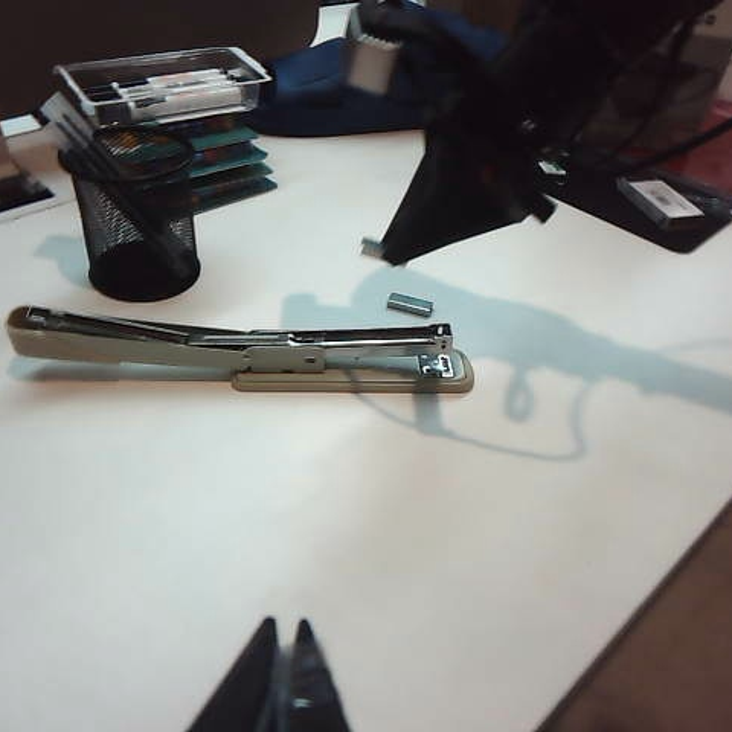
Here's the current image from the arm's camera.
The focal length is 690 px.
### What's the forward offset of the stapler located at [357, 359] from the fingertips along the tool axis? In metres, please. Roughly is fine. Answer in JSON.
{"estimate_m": 0.33}

